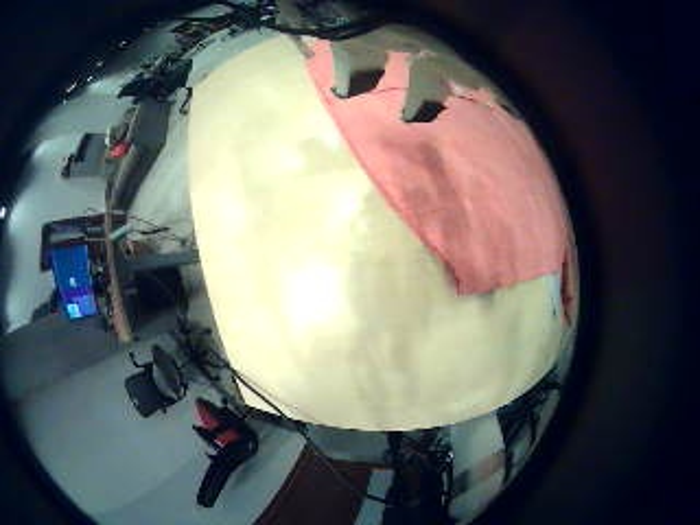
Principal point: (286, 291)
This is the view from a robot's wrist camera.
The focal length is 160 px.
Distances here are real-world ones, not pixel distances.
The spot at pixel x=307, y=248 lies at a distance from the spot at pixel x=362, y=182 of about 3.2 inches.
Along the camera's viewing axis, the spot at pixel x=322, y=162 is 5.2 inches out.
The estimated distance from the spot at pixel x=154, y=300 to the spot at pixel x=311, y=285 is 78.5 inches.
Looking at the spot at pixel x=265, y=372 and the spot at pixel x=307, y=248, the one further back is the spot at pixel x=265, y=372.
